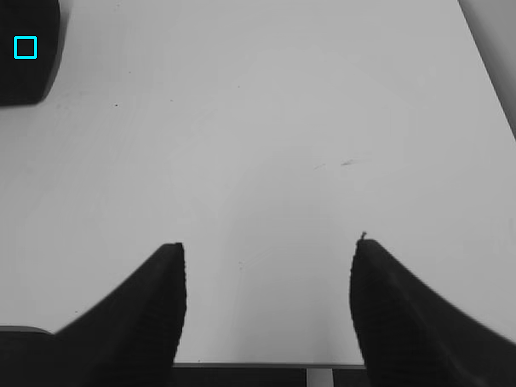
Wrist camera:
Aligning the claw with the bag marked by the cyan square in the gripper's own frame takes 220 mm to the left and 31 mm up.
